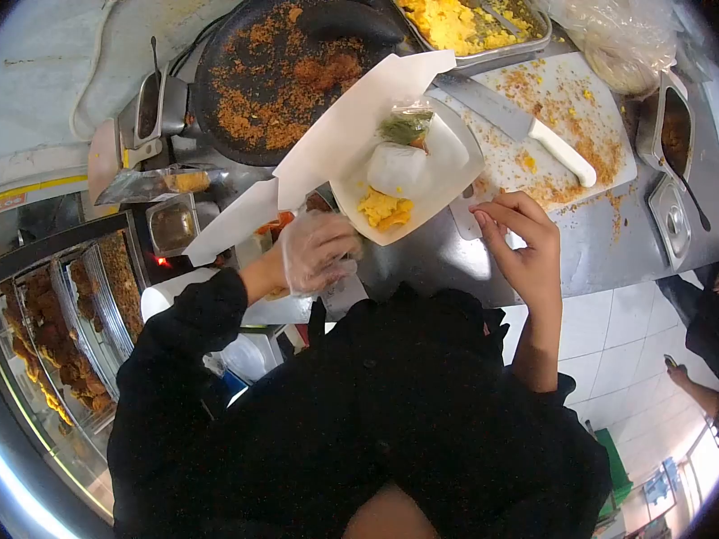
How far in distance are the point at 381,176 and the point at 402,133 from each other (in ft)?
0.216

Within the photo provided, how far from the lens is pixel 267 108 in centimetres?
37.1

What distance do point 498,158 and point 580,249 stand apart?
0.674ft

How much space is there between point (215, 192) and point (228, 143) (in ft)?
0.644

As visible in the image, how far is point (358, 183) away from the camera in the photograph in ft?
1.349

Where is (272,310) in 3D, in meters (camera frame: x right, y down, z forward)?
(-0.223, 0.106, 0.678)

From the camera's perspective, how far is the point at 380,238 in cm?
39.1

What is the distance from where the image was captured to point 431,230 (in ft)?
1.368

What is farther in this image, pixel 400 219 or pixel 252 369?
pixel 252 369

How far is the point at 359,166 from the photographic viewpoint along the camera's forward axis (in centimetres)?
39.2

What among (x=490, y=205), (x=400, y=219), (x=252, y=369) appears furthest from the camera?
(x=252, y=369)

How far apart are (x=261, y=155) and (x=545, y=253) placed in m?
0.382

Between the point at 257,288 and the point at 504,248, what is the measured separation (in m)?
0.291

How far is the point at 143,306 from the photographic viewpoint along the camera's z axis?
399mm

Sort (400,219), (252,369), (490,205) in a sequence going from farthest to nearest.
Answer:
(252,369), (400,219), (490,205)

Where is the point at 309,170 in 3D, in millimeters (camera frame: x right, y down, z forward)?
(-57, -115, 303)

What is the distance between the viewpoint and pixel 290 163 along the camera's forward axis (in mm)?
258

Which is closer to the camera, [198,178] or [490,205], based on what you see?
[490,205]

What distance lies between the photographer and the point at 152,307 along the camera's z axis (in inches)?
15.31

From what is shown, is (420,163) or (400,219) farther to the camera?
(400,219)

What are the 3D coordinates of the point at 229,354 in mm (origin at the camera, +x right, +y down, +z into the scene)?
(-322, 212, 610)

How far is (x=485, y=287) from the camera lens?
425 millimetres

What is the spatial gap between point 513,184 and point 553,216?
8.7cm
